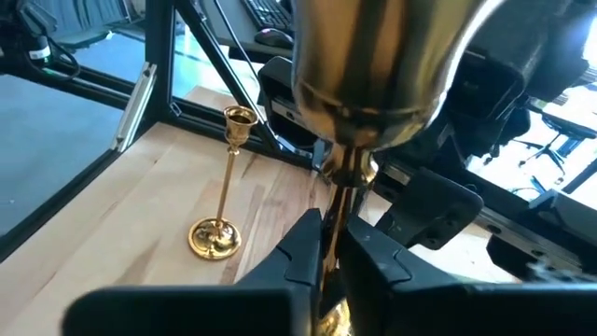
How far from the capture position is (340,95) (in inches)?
2.61

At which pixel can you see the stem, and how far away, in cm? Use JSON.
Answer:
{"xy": [332, 231], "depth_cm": 9.2}

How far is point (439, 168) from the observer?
0.152 m

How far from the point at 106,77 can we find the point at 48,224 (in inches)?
13.50

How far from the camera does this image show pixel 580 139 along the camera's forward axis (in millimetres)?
2809

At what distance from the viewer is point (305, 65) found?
0.068 m

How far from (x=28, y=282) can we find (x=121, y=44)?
2848mm

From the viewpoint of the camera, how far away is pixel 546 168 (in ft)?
10.210

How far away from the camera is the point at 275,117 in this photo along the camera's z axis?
195mm

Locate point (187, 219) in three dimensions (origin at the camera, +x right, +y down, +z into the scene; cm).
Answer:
(-16.0, 6.9, 40.8)

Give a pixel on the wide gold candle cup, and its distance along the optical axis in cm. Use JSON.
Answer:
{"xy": [374, 64], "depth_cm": 6.1}

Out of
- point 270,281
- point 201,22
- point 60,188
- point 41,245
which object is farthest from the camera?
point 201,22

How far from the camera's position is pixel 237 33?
0.856 metres

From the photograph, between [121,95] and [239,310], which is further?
[121,95]

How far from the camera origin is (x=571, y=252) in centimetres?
13.1

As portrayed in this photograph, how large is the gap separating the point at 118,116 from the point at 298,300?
23.76 inches

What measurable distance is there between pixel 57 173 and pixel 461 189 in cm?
48.6

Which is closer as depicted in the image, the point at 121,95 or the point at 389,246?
the point at 389,246

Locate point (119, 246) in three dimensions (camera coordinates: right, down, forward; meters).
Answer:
(-0.217, 0.091, 0.350)
